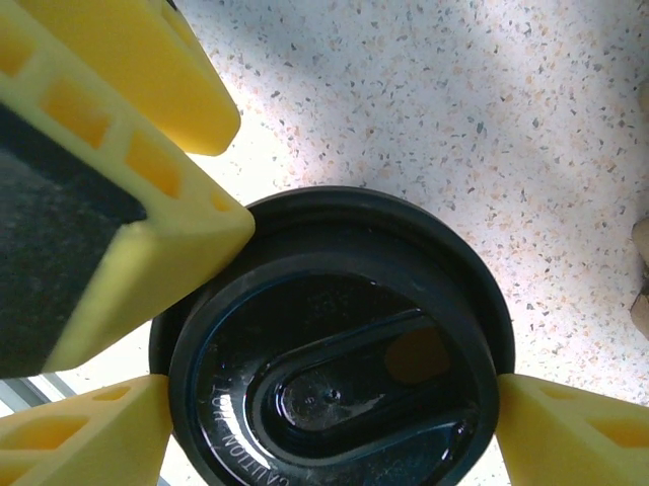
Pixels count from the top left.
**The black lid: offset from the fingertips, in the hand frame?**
Right by 0.1cm, then up by 1.4cm, then back by 0.4cm.

